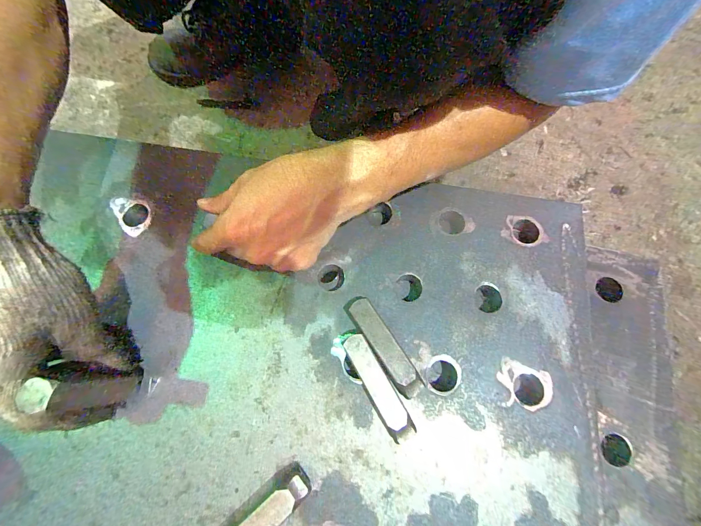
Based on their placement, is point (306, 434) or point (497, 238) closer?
point (306, 434)

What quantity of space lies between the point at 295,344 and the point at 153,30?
20.15 inches

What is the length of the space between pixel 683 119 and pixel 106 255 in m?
0.837

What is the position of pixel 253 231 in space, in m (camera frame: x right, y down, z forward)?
(-0.068, -0.022, 0.216)

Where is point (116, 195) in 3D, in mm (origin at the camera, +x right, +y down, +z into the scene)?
(-233, -67, 310)

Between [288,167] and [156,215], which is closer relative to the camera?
[288,167]

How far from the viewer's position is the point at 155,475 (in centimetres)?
23.8

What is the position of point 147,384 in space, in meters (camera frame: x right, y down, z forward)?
(-0.168, 0.101, 0.257)

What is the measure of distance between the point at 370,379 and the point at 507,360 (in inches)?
4.58

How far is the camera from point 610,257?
30.8 centimetres

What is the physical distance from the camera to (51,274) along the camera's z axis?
0.201 m

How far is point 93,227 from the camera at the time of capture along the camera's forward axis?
0.299m

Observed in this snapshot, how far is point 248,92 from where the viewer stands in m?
0.506

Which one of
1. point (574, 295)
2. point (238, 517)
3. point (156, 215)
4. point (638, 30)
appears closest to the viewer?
point (638, 30)

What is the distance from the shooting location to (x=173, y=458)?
24.1 centimetres

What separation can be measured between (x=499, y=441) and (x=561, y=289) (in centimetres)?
13.9

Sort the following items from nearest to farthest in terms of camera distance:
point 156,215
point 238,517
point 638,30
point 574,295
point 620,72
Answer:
point 638,30 < point 620,72 < point 238,517 < point 574,295 < point 156,215

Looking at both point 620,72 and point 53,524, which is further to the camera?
point 53,524

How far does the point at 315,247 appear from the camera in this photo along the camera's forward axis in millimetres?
245

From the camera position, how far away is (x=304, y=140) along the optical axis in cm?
50.5

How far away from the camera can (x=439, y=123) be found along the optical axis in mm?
237

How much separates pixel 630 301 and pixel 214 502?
0.393m

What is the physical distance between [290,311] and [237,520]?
0.156 meters
